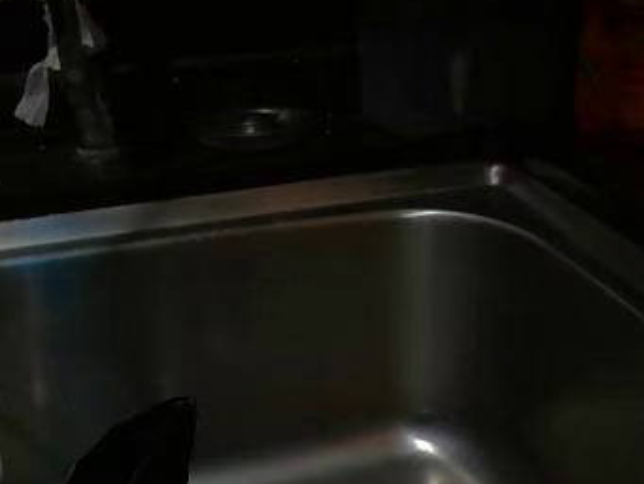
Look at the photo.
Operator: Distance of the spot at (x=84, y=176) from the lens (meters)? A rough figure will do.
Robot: Approximately 0.47 metres.
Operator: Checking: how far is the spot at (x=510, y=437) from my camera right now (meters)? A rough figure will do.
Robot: The camera is 0.46 metres from the spot at (x=510, y=437).
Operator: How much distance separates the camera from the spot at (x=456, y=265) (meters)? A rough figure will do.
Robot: Close to 0.47 metres.
